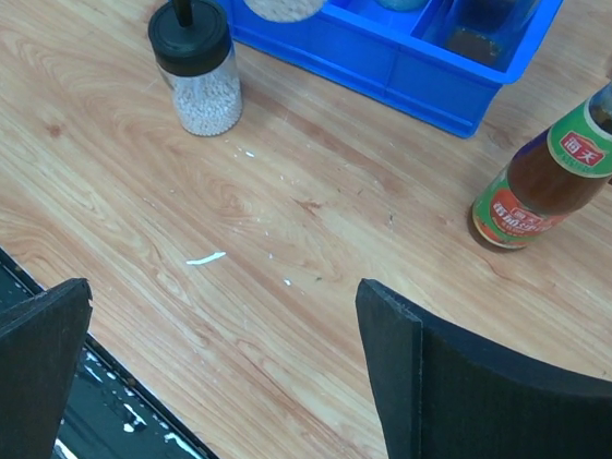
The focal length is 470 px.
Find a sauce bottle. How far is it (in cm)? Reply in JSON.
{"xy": [566, 162], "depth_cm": 26.5}
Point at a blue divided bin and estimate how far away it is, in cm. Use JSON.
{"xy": [358, 43], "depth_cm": 39.1}
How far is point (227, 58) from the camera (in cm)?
37.2
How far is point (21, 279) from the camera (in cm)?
41.4
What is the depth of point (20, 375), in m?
0.103
